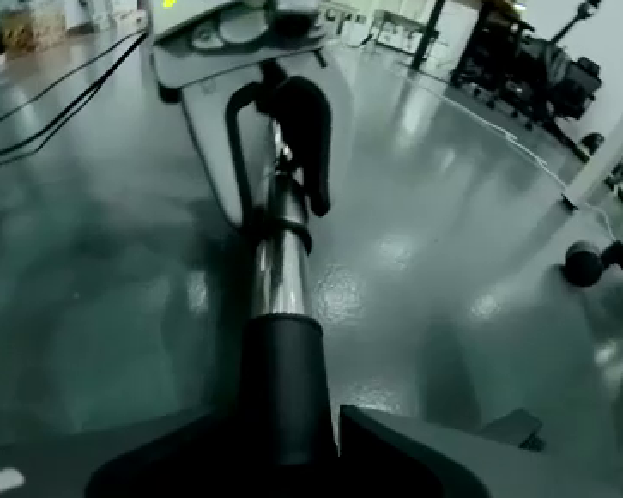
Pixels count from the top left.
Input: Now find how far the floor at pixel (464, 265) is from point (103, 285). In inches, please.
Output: ~14.3 inches
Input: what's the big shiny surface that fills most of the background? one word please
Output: floor
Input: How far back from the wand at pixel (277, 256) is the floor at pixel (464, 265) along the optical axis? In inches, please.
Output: ~5.1 inches
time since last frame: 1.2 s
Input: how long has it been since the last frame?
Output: 1.2 s
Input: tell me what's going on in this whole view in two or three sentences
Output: a shiny metal tube with a black sleeve runs up the middle toward a pale grey piece of equipment with black looped parts. around it is a glossy grey-green floor with light reflecting off it. there are dark cables at the upper left and dark equipment on wheels at the upper right.
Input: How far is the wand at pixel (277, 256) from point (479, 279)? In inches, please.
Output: ~9.8 inches
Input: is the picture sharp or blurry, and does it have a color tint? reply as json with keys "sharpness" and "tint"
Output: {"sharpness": "blurry", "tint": "greenish"}
